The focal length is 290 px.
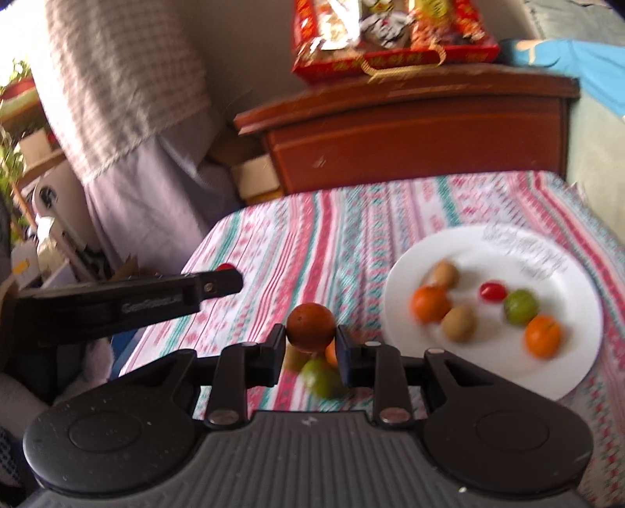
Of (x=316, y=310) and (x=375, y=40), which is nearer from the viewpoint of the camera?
(x=316, y=310)

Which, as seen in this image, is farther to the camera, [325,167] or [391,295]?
[325,167]

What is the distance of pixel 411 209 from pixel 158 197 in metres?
0.48

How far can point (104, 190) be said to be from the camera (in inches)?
19.88

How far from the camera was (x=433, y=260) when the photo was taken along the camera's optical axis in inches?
10.48

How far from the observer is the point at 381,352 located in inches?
3.62

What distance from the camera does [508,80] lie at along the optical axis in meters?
0.24

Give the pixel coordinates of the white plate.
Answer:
(578,375)

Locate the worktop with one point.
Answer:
[352, 230]

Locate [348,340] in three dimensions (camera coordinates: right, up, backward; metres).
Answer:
(0.016, -0.031, -0.112)

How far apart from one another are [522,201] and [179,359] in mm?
403

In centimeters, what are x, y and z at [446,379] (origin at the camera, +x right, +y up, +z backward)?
(3.8, -3.2, -6.9)

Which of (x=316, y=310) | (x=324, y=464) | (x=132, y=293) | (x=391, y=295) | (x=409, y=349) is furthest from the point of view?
(x=391, y=295)

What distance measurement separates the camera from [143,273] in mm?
595

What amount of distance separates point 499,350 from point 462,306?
1.84 inches

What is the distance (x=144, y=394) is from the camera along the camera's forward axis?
58mm

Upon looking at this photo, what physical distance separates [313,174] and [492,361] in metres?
0.33

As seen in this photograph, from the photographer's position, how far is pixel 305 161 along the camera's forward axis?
0.40m

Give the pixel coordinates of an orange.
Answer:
(311,326)

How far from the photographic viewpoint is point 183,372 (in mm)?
73
